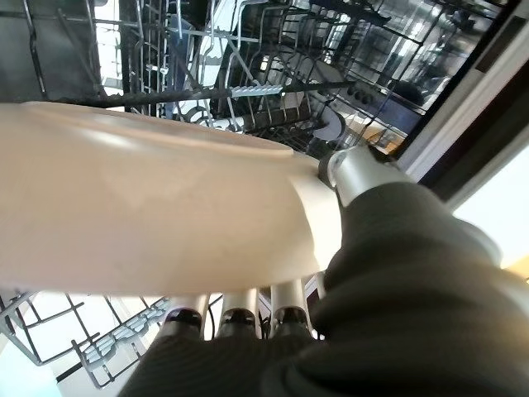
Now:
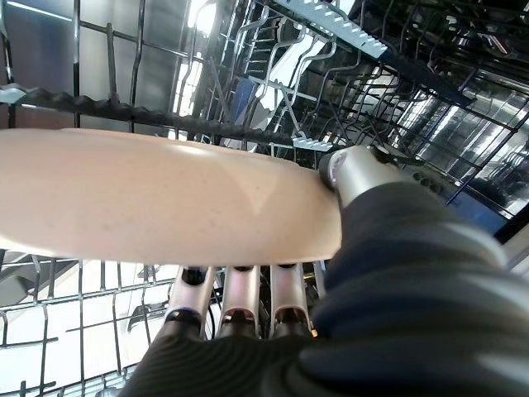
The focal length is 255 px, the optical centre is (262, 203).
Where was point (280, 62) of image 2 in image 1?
[219, 8]
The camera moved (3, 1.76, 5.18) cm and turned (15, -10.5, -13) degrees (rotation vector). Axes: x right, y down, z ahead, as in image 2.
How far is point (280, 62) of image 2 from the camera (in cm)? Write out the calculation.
In image 1: (219, 8)
Lens distortion: small
Corrected for the turn = (219, 8) rotated by (-15, 10.5, 13) degrees = (300, 99)
Parallax in y = 99 - 62 = 37 px
Pixels from centre = 99 - 203 = -104 px
Depth = (focal length * move down - pixels from centre * move ahead) / parallax = (255 * 1.76 - (-104) * 5.18) / 37 = (448.8 - (-538.72)) / 37 = 987.52 / 37 = 26.7 cm
